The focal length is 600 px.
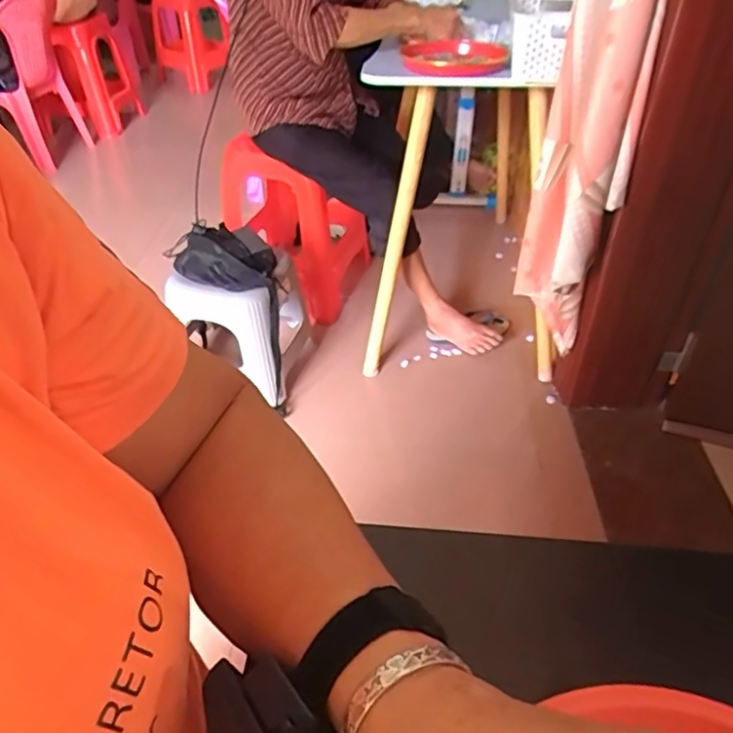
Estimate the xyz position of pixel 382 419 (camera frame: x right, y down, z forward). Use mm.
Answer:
(45, 149, 1681)

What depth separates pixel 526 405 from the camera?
5.079ft

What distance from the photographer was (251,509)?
0.275 metres

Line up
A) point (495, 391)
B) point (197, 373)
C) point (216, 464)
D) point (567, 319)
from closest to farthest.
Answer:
point (216, 464)
point (197, 373)
point (567, 319)
point (495, 391)

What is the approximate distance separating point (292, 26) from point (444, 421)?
3.200 ft

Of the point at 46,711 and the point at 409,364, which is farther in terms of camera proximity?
the point at 409,364

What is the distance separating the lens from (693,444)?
139.8 cm

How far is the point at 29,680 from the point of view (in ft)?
0.584

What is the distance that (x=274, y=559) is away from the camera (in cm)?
26.3

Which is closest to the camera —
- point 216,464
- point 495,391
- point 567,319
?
point 216,464

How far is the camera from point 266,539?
26.8 centimetres

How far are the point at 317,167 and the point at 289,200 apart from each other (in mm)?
593

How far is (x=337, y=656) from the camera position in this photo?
225 mm

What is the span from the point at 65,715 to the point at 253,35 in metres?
1.412

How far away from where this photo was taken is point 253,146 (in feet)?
4.985

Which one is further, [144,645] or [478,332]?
[478,332]

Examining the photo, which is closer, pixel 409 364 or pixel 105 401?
pixel 105 401

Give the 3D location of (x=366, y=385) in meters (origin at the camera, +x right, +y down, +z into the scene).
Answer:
(0.002, 0.055, 1.721)

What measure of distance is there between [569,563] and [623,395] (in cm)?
147.3

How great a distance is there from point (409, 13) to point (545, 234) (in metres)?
0.540

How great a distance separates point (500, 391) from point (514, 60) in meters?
0.778

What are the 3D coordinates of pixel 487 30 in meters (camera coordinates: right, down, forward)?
(0.273, -0.756, 1.366)

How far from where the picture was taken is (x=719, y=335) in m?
1.483
